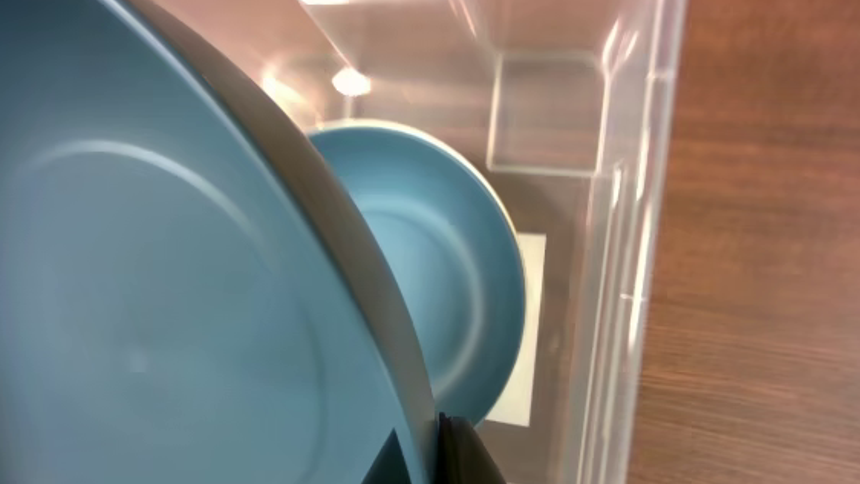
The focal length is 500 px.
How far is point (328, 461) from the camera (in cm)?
12.0
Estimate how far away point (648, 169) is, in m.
0.306
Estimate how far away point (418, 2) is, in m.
0.339
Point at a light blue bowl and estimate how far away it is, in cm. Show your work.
Position in the image: (427, 202)
Endpoints: (383, 121), (505, 383)
Size in pixels = sqrt((505 - 383)**2 + (383 - 121)**2) = 289 px
Real size ~ 16.3 cm
Distance from the camera = focal length * real size / size in pixels = 500 * 16.3 / 289 = 28.2 cm
